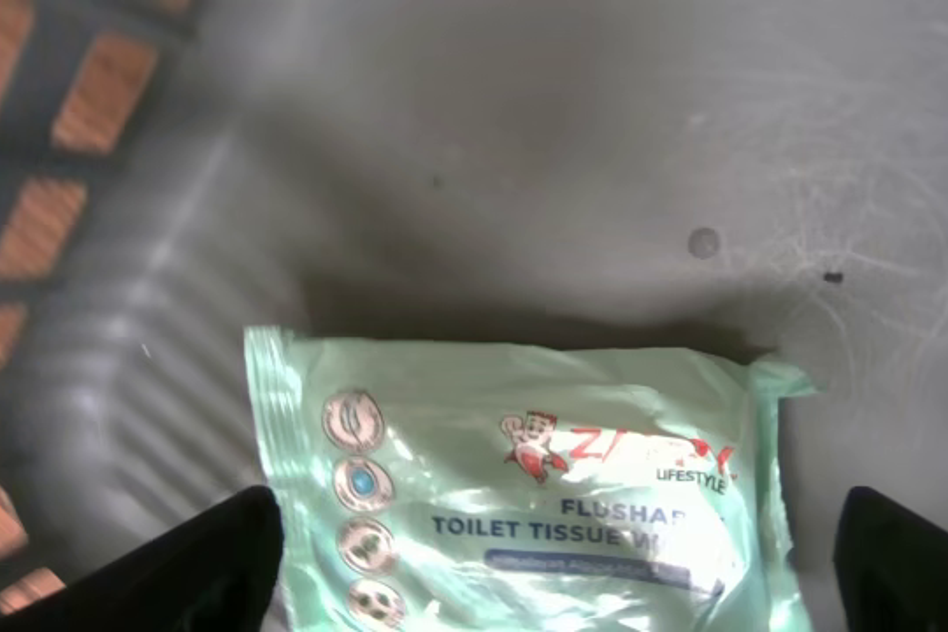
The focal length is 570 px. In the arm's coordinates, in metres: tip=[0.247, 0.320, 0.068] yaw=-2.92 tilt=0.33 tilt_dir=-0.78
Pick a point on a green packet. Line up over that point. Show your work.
Green packet: pixel (529, 488)
Spot straight below the gripper: (561, 468)
Offset right in the image ≈ -0.006 m
Offset up in the image ≈ -0.005 m
Image right, in the arm's axes = (cos(yaw), sin(yaw)) = (cos(-2.92), sin(-2.92)) = (-0.976, -0.220)
Image up, in the arm's axes = (-sin(yaw), cos(yaw)) = (0.220, -0.976)
Move = offset right · image right + offset up · image up = -0.006 · (-0.976, -0.220) + (-0.005) · (0.220, -0.976) = (0.005, 0.006) m
New position = tip + move = (0.247, 0.320) + (0.005, 0.006) = (0.252, 0.326) m
Distance to move = √(0.005² + 0.006²) = 0.008 m
Lined up to begin with (within 0.02 m)? 0.008 < 0.02, so yes
